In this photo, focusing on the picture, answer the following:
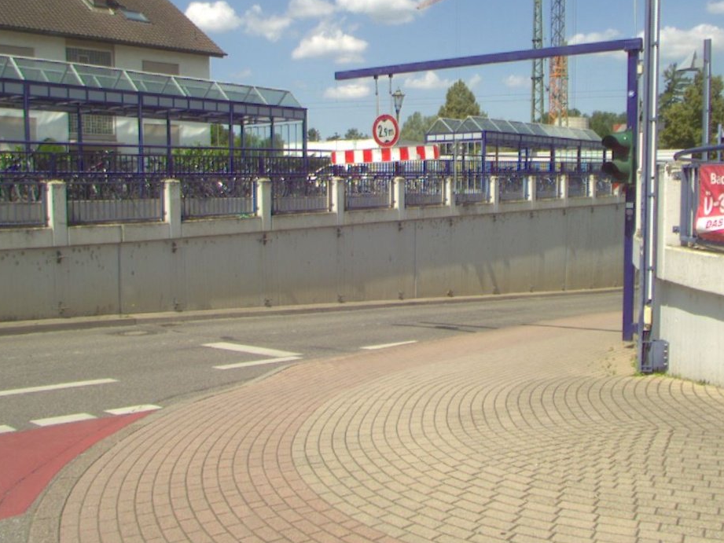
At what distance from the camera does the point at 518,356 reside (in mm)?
11011

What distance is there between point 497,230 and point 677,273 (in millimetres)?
18556

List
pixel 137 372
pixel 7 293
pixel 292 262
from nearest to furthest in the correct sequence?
pixel 137 372
pixel 7 293
pixel 292 262

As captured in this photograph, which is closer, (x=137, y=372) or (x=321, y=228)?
(x=137, y=372)

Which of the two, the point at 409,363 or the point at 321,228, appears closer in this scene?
the point at 409,363

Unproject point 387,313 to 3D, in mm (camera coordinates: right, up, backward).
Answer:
(658, -1015, -19276)

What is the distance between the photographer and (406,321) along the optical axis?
17.8 metres

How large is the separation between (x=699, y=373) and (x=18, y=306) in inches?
451

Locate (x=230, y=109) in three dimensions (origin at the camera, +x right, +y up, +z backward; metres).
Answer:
(-3.49, 4.14, -20.42)

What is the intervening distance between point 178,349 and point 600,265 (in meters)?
24.4

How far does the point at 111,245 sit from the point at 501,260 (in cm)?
1491

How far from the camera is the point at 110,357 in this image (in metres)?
11.0

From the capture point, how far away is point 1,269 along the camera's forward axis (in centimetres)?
1371

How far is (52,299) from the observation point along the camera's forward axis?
14.4 m

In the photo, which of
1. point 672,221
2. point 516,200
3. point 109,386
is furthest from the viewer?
point 516,200

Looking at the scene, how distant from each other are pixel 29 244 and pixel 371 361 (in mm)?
7326

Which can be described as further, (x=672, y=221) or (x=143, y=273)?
(x=143, y=273)

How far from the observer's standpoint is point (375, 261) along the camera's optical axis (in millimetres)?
21404

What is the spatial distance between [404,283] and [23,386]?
1474 centimetres

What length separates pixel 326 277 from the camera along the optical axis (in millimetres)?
19987

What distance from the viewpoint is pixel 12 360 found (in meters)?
10.5

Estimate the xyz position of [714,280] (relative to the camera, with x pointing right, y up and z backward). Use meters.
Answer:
(3.18, -0.08, -6.95)

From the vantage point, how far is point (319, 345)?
12804 millimetres
